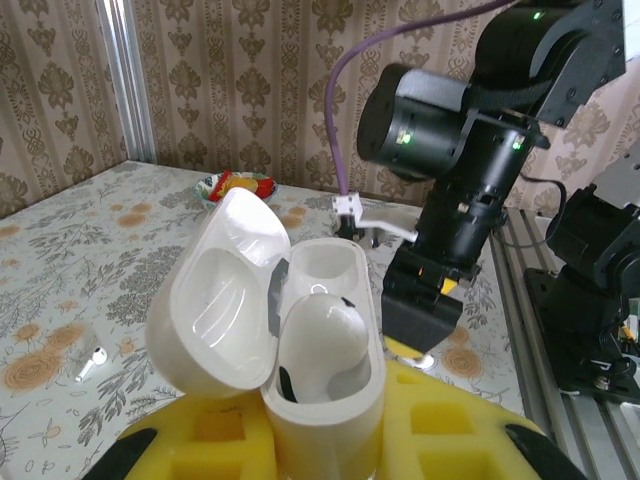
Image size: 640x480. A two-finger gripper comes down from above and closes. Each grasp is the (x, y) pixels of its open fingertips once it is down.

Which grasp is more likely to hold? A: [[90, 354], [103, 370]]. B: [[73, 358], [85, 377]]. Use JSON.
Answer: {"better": "A", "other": "slips"}

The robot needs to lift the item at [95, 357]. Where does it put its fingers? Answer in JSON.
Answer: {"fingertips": [[91, 353], [102, 371]]}

